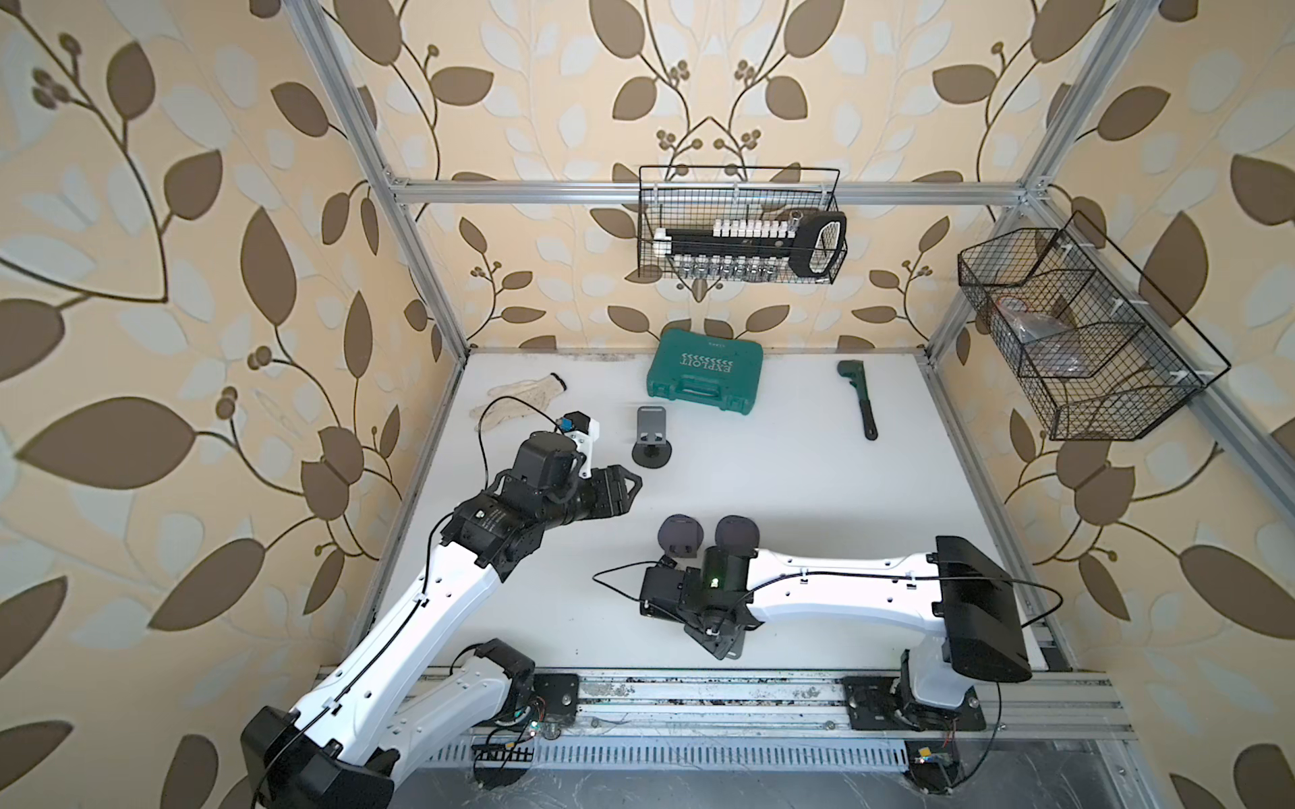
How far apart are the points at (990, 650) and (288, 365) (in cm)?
90.7
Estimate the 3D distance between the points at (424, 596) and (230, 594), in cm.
38.7
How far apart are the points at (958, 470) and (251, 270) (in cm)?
124.1
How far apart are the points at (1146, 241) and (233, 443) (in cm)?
126.8
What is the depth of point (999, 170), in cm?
91.0
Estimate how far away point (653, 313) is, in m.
1.179
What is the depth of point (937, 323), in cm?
119.3
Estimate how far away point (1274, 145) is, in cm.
56.7
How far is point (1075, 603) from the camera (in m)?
0.838
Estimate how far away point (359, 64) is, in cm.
79.2
